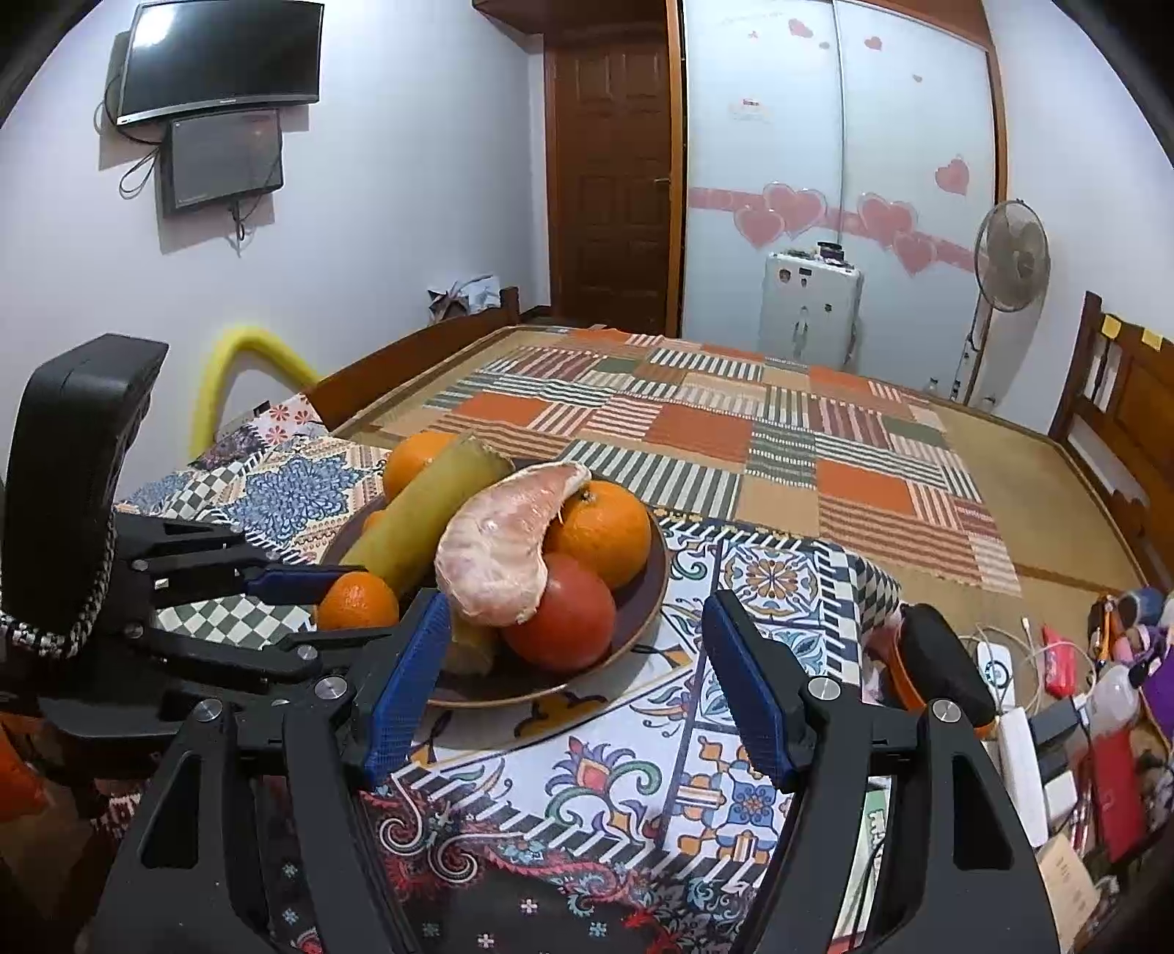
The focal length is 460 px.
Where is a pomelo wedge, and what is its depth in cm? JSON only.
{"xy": [500, 547], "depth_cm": 17.4}
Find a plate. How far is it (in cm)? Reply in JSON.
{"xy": [646, 610], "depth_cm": 20.5}
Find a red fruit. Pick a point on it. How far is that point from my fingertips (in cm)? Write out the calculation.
Where the fingertips would meet: at (577, 612), depth ≈ 12.9 cm
Red fruit: at (562, 613), depth ≈ 16.7 cm
Ahead = object depth - fingertip depth = 16.7 - 12.9 = 3.8 cm
Right of the fingertips ≈ -0.5 cm
Down from the fingertips ≈ 1.1 cm
Distance = √(ahead² + right² + down²) = √(3.8² + (-0.5)² + 1.1²) = 4.0 cm
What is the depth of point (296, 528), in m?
0.30
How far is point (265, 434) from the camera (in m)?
0.65
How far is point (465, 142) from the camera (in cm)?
174.1
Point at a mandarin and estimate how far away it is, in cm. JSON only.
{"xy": [358, 600], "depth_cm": 15.8}
